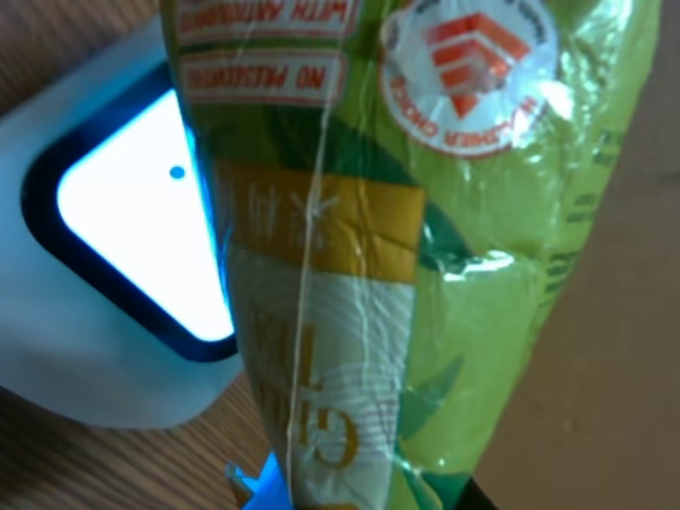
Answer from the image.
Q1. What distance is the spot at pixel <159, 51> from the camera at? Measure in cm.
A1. 10.6 cm

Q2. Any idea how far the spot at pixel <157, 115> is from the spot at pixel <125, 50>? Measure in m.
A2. 0.015 m

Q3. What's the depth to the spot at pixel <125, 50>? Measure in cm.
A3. 10.3 cm

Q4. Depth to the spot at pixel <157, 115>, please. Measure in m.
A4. 0.109 m

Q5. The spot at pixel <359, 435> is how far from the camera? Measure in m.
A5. 0.060 m

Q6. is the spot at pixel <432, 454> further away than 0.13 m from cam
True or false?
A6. false

